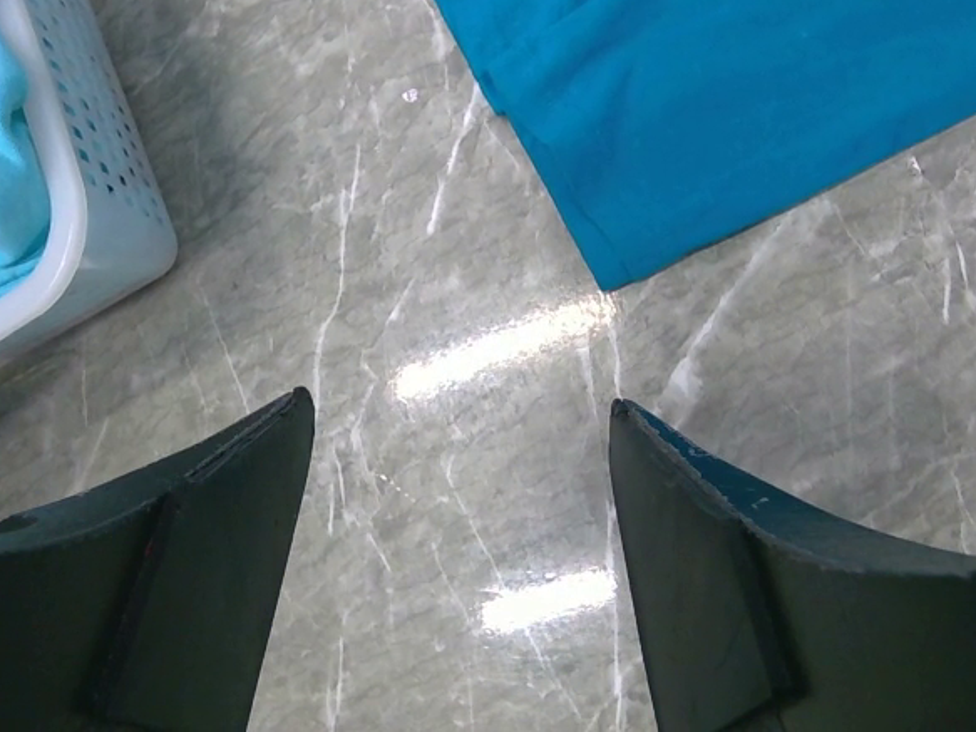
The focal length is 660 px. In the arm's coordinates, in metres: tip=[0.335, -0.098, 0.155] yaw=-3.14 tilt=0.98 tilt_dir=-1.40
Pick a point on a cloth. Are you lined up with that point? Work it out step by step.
Cloth: at (690, 79)
Going straight down, the gripper lands at: (552, 400)
Error right in the image ≈ 0.059 m
Error up in the image ≈ 0.135 m
Image right, in the arm's axes = (cos(yaw), sin(yaw)) = (cos(-3.14), sin(-3.14)) = (-1.000, -0.002)
Image up, in the arm's axes = (-sin(yaw), cos(yaw)) = (0.002, -1.000)
Move = error right × image right + error up × image up = 0.059 × (-1.000, -0.002) + 0.135 × (0.002, -1.000) = (-0.059, -0.135) m
Goal = tip + move = (0.335, -0.098) + (-0.059, -0.135) = (0.276, -0.233) m
Distance to move = √((-0.059)² + (-0.135)²) = 0.147 m
Lined up (within 0.02 m)? 0.147 ≥ 0.02, so no
